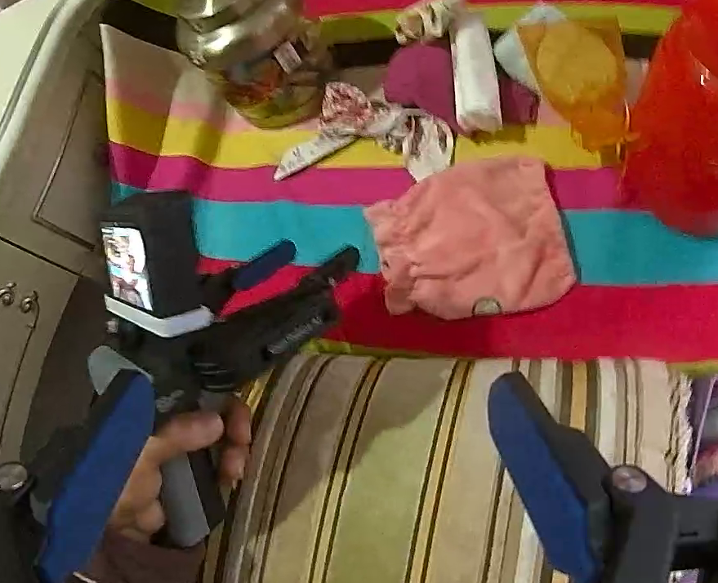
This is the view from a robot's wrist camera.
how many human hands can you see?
just one

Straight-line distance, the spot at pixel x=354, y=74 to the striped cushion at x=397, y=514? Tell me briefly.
roughly 444 millimetres

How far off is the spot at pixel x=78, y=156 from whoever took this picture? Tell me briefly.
It's roughly 522 millimetres from the lens.

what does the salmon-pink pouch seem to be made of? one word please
fabric

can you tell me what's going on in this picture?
a hand holds a black and grey gripper device with a small screen near a striped cushion, with a pink pouch, a jar, bits of cloth and some orange and red items on a brightly striped cloth behind it.

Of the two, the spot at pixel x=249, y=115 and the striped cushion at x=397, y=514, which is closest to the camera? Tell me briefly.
The striped cushion at x=397, y=514 is in front.

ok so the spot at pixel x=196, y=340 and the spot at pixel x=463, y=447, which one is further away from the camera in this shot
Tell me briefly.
The spot at pixel x=463, y=447 is further.

